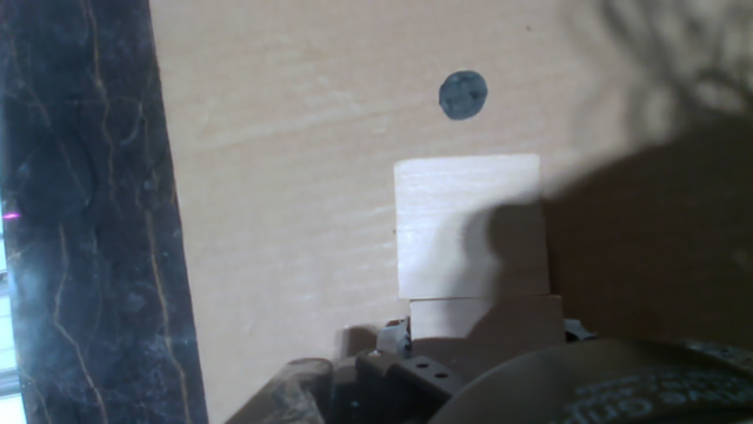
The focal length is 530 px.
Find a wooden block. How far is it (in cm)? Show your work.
Pixel: (472, 245)
Edge pixels: (396, 229), (542, 224)
Span in pixels = √((542 - 396)² + (229 - 224)²) = 146 px
Actual span ≈ 4.7 cm
Depth = focal length × actual span / span in pixels = 530 × 4.7 / 146 = 17.1 cm
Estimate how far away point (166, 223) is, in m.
0.24
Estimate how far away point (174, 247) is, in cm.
24.0
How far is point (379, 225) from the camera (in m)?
0.23
